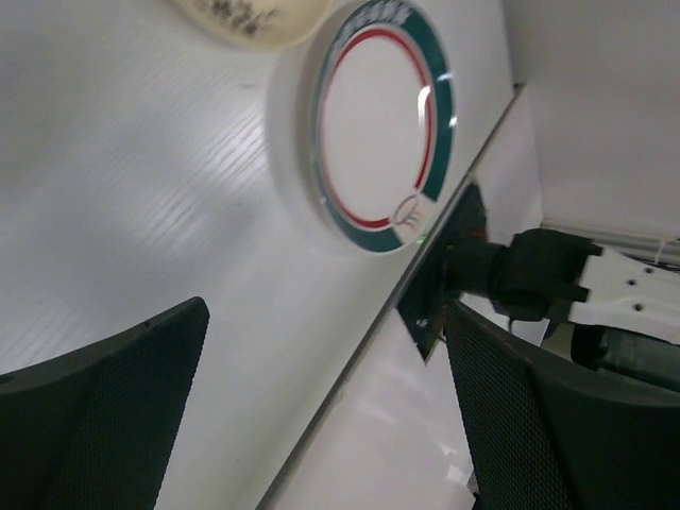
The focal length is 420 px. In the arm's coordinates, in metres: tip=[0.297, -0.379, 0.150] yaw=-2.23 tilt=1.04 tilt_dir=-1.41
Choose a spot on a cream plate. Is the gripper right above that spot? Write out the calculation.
Cream plate: pixel (256, 23)
Where the gripper would land: (158, 259)
Gap right in the picture ≈ 0.066 m
Gap up in the picture ≈ 0.136 m
Picture right, in the arm's axes = (cos(yaw), sin(yaw)) = (cos(-2.23), sin(-2.23)) = (-0.612, -0.790)
Picture up, in the arm's axes = (-sin(yaw), cos(yaw)) = (0.790, -0.612)
Move = gap right × picture right + gap up × picture up = 0.066 × (-0.612, -0.790) + 0.136 × (0.790, -0.612) = (0.067, -0.135) m
Target = tip + move = (0.297, -0.379) + (0.067, -0.135) = (0.364, -0.514) m
Distance to move = √(0.067² + (-0.135)²) = 0.151 m
Lined up (within 0.02 m)? 0.151 ≥ 0.02, so no
